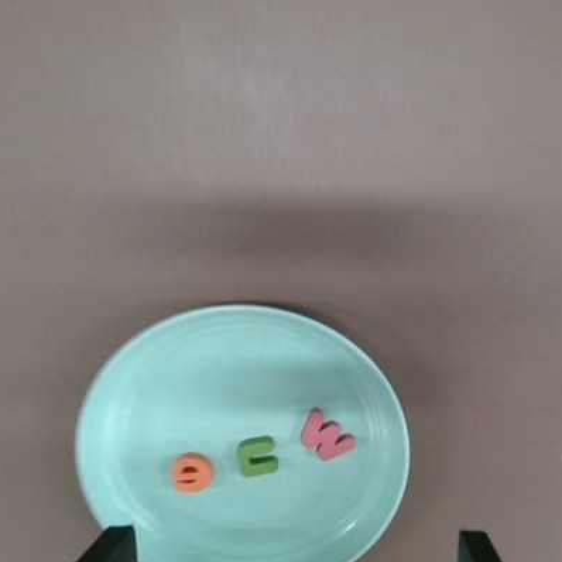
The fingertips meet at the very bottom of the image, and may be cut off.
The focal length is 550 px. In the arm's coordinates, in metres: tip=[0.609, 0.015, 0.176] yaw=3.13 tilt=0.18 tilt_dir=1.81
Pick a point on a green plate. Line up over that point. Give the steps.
Green plate: pixel (236, 367)
Spot straight below the gripper: (303, 356)
Offset right in the picture ≈ -0.041 m
Offset up in the picture ≈ -0.006 m
Picture right, in the arm's axes = (cos(yaw), sin(yaw)) = (cos(3.13), sin(3.13)) = (-1.000, 0.012)
Picture up, in the arm's axes = (-sin(yaw), cos(yaw)) = (-0.012, -1.000)
Move = offset right * picture right + offset up * picture up = -0.041 * (-1.000, 0.012) + (-0.006) * (-0.012, -1.000) = (0.041, 0.006) m
New position = tip + move = (0.609, 0.015) + (0.041, 0.006) = (0.650, 0.021) m
Length of the move = sqrt(0.041^2 + 0.006^2) = 0.041 m
Lined up before moving (within 0.02 m)? 0.041 >= 0.02, so no
